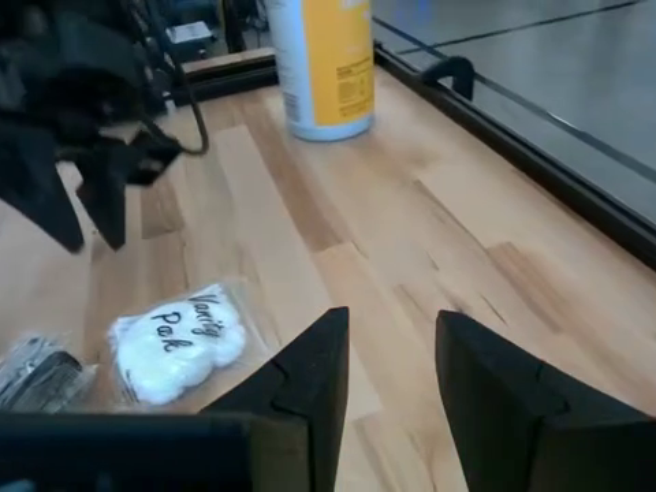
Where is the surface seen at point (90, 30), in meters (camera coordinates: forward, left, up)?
(0.289, 0.150, 0.137)

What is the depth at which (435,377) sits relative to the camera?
0.890ft

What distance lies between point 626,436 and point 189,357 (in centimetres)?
26.8

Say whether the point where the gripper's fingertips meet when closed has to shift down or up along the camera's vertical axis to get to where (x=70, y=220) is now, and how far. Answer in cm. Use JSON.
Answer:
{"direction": "up", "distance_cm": 3.5}

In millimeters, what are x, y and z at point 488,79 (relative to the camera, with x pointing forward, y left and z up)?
(2776, -1022, 1054)

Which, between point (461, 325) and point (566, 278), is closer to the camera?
point (461, 325)

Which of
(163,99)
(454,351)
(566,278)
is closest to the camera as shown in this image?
(454,351)

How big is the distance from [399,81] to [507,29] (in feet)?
11.39

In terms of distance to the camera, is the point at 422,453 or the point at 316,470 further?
the point at 422,453

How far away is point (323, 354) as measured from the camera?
7.8 cm

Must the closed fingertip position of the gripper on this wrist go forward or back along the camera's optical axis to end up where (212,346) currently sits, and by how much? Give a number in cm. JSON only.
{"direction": "forward", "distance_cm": 17.6}

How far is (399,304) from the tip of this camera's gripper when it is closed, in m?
0.21

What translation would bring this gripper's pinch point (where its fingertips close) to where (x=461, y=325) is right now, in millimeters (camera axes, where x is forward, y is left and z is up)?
(-17, -12, 2)

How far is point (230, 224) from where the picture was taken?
1.352ft

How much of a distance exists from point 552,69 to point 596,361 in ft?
10.19

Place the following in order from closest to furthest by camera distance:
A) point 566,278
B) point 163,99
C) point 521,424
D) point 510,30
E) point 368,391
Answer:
point 521,424, point 368,391, point 566,278, point 163,99, point 510,30

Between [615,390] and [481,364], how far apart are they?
0.24m

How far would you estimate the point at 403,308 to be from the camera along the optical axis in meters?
0.32

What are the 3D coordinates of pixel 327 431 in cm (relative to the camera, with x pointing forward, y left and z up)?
(7.4, 0.0, -3.1)

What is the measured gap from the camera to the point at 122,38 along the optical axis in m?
0.31

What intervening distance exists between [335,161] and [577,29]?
377.3 cm

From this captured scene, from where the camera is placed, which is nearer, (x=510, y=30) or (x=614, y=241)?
(x=614, y=241)

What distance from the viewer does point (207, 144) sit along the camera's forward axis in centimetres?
53.1

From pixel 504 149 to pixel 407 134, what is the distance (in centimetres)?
11.1

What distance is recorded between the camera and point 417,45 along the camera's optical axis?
338.3 centimetres

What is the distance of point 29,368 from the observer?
0.933 ft

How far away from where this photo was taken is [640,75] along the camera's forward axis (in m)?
2.62
